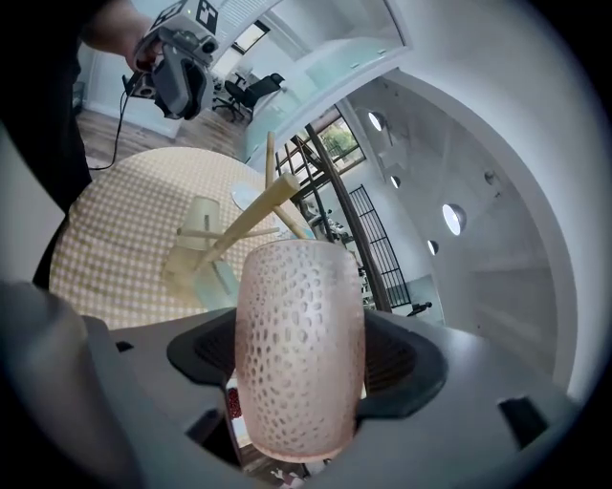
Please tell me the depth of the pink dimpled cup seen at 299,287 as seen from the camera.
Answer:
approx. 0.06 metres
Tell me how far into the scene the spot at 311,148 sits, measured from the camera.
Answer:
approx. 5.28 metres
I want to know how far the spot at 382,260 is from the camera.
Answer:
approx. 5.94 metres
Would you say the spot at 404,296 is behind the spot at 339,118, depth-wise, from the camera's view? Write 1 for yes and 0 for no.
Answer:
1
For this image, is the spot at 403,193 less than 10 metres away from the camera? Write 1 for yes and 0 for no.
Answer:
1
